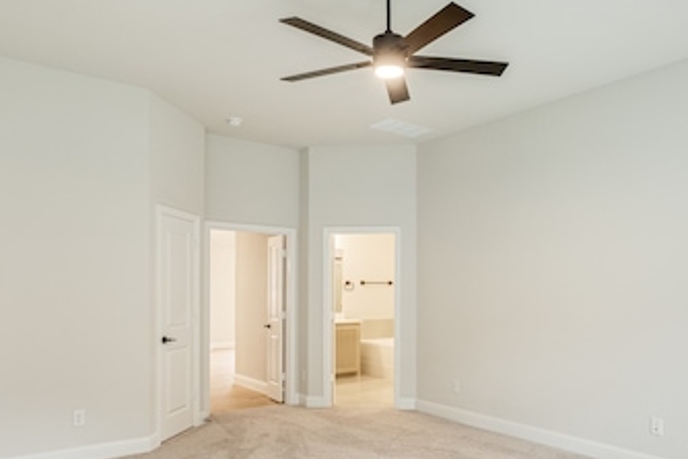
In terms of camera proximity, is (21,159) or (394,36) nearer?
(394,36)

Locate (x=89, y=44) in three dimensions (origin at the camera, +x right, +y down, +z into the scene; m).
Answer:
(-1.62, -1.18, 4.11)

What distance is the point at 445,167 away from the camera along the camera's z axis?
6079 millimetres

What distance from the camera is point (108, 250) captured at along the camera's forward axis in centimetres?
475

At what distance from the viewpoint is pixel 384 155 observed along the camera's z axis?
21.4ft

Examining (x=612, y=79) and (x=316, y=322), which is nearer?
(x=612, y=79)

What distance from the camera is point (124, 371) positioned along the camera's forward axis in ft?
15.6

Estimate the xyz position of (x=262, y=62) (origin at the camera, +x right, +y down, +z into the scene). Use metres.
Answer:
(-0.54, -1.15, 4.28)

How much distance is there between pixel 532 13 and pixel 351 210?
11.3 feet

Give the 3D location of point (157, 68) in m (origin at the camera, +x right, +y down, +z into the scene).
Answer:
(-1.31, -1.14, 4.51)

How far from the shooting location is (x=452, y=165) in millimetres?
6004

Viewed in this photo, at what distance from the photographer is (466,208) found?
5795mm

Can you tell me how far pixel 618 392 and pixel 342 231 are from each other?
3.32 metres

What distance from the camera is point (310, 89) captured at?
4788 millimetres

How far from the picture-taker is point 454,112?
17.4ft

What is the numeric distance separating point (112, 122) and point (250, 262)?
3096mm

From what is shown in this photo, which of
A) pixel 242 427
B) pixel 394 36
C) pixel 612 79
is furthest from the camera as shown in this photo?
pixel 242 427

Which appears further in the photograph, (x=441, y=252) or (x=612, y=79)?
(x=441, y=252)

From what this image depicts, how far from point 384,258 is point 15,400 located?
593 centimetres

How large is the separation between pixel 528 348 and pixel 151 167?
350 cm

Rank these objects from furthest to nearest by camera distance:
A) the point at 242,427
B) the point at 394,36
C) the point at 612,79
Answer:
the point at 242,427
the point at 612,79
the point at 394,36

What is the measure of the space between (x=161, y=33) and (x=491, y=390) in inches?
156

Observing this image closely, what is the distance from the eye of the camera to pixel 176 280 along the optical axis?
539cm
